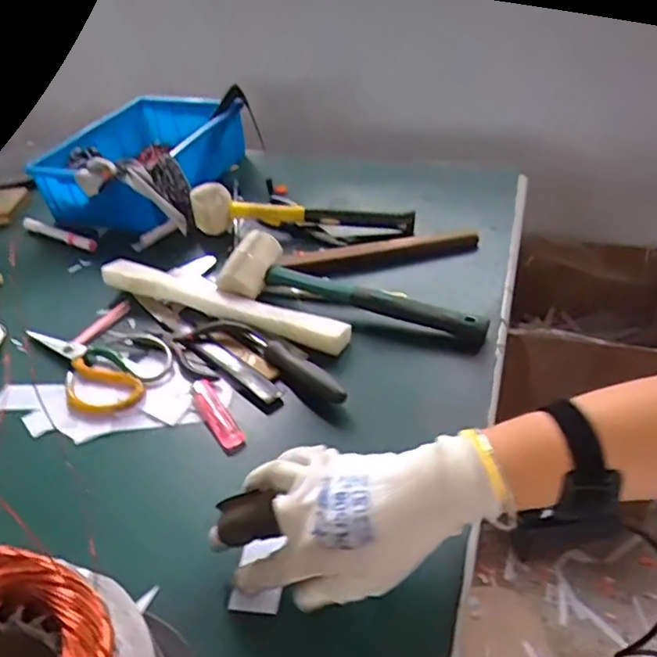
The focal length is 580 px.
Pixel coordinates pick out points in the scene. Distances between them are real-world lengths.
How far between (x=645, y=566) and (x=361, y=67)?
1.128 metres

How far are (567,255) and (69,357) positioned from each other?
1072 millimetres

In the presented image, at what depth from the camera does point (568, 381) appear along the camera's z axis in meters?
1.102

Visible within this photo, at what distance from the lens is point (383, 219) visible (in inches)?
29.32

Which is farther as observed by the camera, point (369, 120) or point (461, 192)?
point (369, 120)

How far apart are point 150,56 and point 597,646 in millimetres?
1680

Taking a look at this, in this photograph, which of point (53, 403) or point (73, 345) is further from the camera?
point (73, 345)

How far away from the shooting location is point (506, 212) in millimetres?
747

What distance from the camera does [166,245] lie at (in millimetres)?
787

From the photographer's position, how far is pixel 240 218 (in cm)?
78.9

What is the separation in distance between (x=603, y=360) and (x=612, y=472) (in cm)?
76.8

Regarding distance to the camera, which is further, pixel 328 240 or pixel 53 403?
pixel 328 240

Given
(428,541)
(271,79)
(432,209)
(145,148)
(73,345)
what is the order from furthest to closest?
(271,79) → (145,148) → (432,209) → (73,345) → (428,541)

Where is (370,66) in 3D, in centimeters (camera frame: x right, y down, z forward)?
(8.1, -50.9, 113.8)

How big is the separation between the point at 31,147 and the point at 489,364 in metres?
0.955

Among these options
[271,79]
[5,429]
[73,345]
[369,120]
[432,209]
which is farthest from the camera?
[271,79]

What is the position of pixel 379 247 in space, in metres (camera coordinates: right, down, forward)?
(0.064, -0.101, 0.731)

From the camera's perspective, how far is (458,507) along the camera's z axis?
34.6 cm

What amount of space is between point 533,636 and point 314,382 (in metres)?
0.842

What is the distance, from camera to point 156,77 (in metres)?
1.570

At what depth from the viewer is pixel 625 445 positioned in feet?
1.167

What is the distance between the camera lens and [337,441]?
1.668 ft

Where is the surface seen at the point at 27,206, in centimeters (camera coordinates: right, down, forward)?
(-45.3, -18.4, 88.1)
